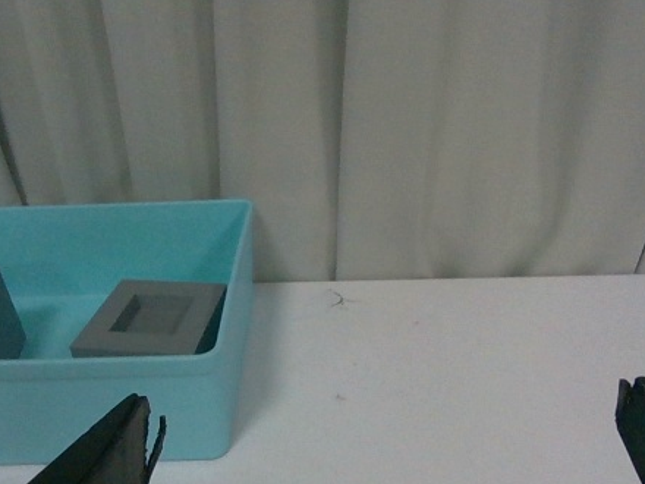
Prompt: How far off is the spot at (323, 141) from whoever took this picture?
Response: 0.545 meters

Prompt: Give the depth of the spot at (310, 194) relative to the camera.
Response: 0.571 meters

Prompt: Distance from camera: which is greater, the spot at (255, 18) or the spot at (427, 204)?
Response: the spot at (427, 204)

Prompt: Range to the spot at (521, 434)?
Response: 0.432 meters

Prompt: the camera and the spot at (440, 415) less than 0.2 meters apart?
Response: no

Prompt: Tell me the distance from the viewpoint to the spot at (194, 50).
Response: 0.497 meters

Prompt: Please determine how far apart the spot at (194, 50) and the spot at (427, 204) are.
Response: 0.256 meters

